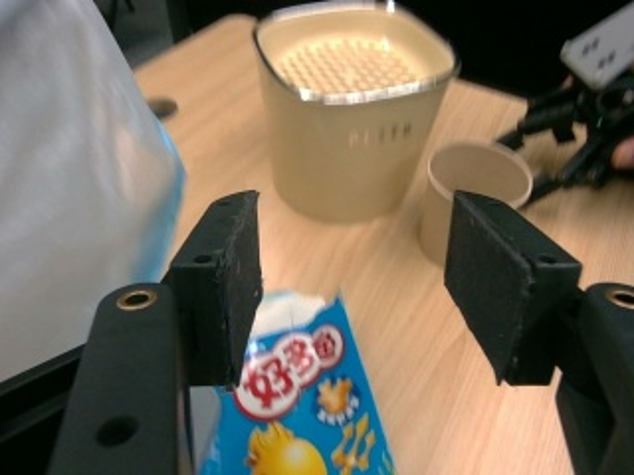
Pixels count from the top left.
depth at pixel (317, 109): 0.287 metres
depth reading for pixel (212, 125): 0.469 metres
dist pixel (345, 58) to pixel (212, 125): 0.177 metres
